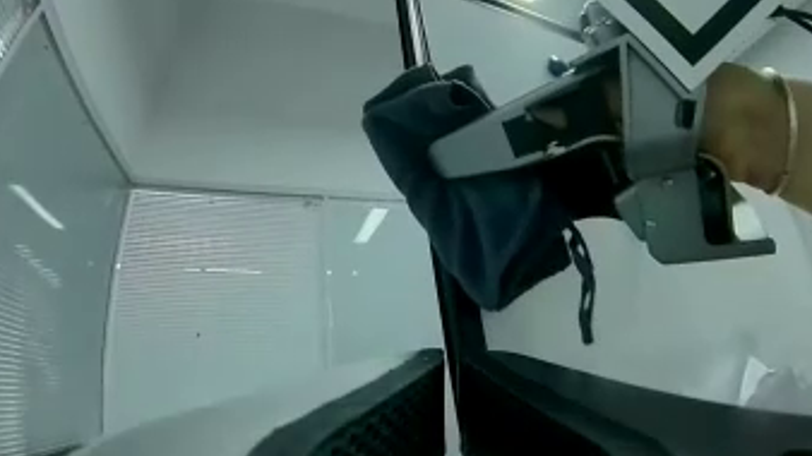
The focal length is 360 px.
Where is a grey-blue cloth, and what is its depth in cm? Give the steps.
Position in the image: (503, 231)
Opposite edges: (436, 249), (541, 177)
Span in pixels = √((541 - 436)² + (249 - 177)²) = 127 px
Real span ≈ 6.5 cm
Depth = focal length · real span / span in pixels = 360 · 6.5 / 127 = 18.4 cm
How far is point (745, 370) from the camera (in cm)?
26.9
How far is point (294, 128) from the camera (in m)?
2.27
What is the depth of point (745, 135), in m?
0.14
